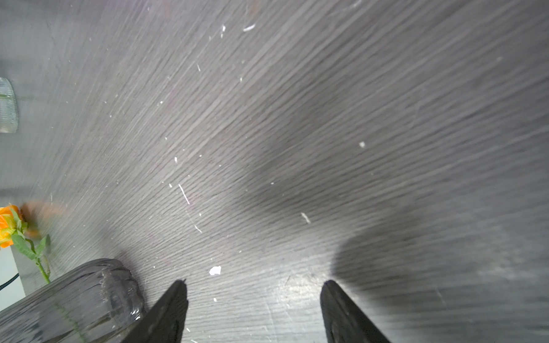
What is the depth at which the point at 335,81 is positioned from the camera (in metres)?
0.096

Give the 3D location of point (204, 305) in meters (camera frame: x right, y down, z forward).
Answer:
(-0.055, 0.097, 0.155)

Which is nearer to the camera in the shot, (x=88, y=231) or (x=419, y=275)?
(x=419, y=275)

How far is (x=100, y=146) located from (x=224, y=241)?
0.573ft

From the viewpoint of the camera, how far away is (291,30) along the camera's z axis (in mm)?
102

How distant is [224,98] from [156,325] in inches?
4.23

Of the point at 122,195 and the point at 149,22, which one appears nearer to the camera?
the point at 149,22

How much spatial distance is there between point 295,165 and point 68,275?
23.6 cm

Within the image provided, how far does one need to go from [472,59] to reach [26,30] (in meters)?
0.475

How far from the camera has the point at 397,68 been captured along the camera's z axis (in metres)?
0.086

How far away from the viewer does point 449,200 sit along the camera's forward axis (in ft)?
0.276

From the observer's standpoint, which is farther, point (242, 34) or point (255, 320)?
point (255, 320)

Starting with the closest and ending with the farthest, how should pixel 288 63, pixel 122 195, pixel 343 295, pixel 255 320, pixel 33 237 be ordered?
pixel 343 295
pixel 288 63
pixel 255 320
pixel 122 195
pixel 33 237

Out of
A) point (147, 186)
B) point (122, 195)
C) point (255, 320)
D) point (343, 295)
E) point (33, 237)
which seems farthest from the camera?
point (33, 237)

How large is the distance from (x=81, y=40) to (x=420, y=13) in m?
0.282

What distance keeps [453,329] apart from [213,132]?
14.4 cm

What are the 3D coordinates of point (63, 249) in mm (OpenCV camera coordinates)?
(-329, 113, 291)

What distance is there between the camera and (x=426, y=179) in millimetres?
86

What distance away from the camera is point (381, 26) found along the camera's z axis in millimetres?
87

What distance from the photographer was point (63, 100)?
0.228 m

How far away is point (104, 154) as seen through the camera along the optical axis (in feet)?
0.651

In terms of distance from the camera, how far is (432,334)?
0.092 meters

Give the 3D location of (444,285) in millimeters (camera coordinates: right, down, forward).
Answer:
(67, 42, 88)
